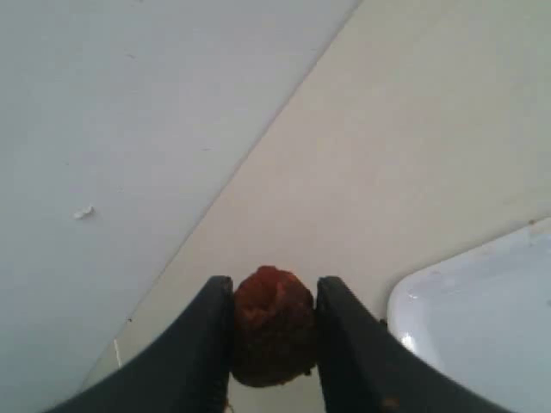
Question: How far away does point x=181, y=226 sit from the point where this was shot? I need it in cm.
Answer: 46.1 cm.

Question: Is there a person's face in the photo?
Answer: No, there isn't.

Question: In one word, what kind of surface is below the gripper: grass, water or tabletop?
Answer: Tabletop

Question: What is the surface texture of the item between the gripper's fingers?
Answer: Wrinkled and slightly shiny

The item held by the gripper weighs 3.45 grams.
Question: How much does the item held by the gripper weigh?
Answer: 3.45 grams

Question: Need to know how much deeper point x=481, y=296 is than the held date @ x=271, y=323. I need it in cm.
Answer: 10.3 cm.

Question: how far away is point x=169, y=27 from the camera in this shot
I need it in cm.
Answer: 22.4 cm.

